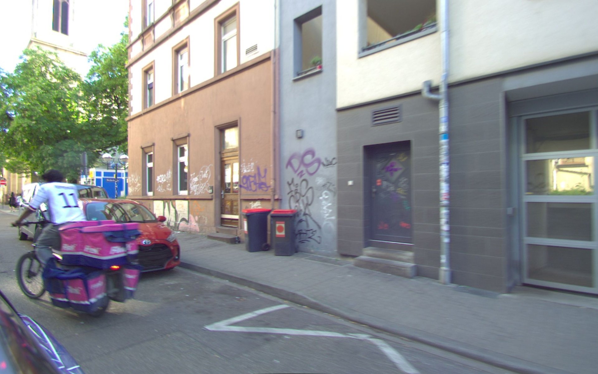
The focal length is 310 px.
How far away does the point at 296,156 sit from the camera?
7.82m

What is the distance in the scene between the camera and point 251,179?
889cm

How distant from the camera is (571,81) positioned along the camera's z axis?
15.6 feet

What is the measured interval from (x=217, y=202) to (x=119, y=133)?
63.4ft

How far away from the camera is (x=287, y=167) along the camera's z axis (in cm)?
806

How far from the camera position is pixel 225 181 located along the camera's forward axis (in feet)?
33.4

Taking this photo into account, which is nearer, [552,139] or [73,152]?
[552,139]

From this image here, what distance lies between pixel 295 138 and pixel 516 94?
458 cm

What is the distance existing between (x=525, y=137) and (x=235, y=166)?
24.3 ft

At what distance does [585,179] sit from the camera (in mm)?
4915

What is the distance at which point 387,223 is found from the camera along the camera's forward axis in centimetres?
641

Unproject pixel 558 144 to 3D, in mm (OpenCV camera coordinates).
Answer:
(4293, -660, 5057)

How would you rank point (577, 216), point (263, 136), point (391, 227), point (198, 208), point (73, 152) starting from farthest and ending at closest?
point (73, 152) > point (198, 208) > point (263, 136) > point (391, 227) > point (577, 216)

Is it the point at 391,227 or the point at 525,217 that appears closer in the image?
the point at 525,217

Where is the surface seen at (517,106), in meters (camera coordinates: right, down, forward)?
(3.85, -1.33, 5.35)

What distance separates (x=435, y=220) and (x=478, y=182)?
0.93 m

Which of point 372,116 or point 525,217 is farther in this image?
point 372,116

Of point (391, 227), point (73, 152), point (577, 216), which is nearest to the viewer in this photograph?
point (577, 216)

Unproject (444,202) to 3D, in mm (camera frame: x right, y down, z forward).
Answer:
(2603, 271, 5398)

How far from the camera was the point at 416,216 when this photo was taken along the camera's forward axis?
5734 mm

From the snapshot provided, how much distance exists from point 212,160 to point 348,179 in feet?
17.5

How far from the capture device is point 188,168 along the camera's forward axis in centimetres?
1126

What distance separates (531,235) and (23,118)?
27278mm
